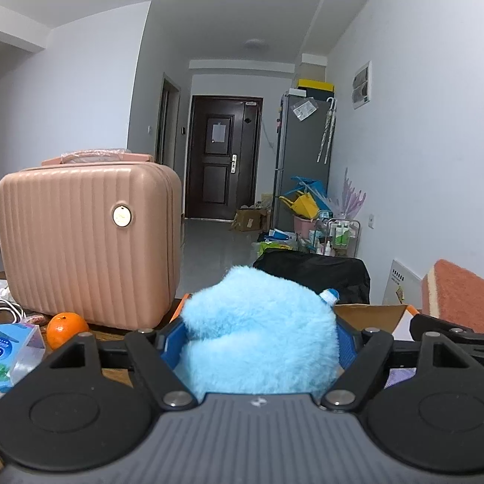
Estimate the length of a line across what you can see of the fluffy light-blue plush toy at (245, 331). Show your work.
Actual size ≈ 7.1 cm
Endpoints: (187, 333), (338, 330)
Apparent size = √((338 − 187)² + (333 − 330)²) = 151 px
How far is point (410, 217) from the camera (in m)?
1.244
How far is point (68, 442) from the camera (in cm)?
3.5
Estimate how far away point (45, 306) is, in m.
0.334
